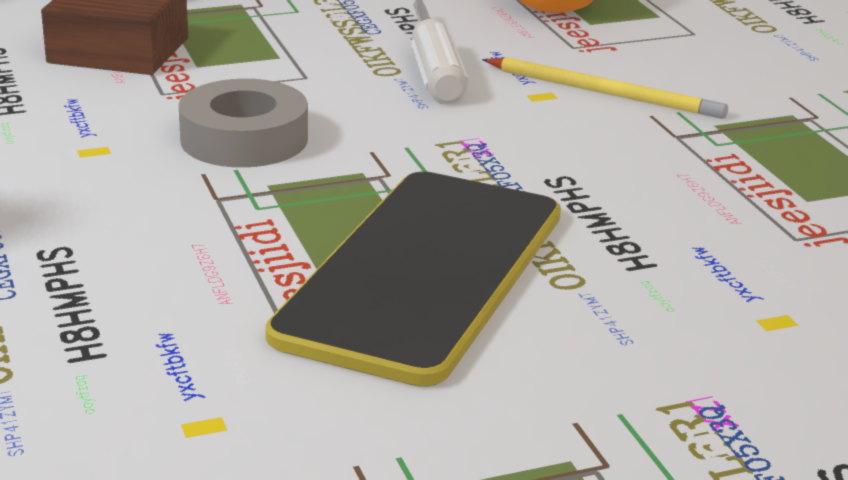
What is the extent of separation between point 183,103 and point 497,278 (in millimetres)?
203

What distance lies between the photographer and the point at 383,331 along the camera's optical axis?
589 millimetres

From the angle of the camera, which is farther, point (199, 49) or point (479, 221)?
point (199, 49)

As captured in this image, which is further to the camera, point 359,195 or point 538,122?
point 538,122

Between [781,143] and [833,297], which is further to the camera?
[781,143]

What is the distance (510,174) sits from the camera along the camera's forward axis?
2.389 ft

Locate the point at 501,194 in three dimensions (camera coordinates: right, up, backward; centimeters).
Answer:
(3.5, 2.0, -69.2)

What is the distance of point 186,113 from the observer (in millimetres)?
732

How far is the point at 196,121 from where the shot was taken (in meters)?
0.725

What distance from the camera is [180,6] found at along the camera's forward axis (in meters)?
0.844

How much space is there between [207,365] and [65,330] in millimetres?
62

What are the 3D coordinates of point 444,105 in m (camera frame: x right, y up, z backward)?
(0.011, 0.069, -0.796)

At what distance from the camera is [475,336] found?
1.962 ft

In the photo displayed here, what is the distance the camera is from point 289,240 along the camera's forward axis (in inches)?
26.23

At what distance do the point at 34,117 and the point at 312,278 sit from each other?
222 mm

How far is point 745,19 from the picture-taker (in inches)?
36.15

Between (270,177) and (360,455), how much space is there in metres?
0.217
